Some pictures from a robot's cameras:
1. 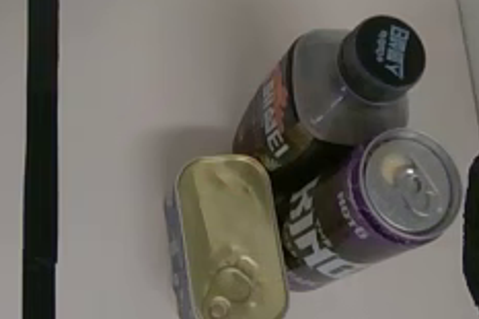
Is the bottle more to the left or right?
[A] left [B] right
[B]

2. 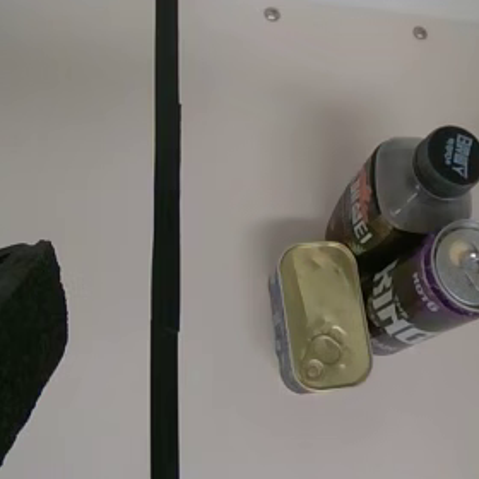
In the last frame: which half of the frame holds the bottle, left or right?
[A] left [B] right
[B]

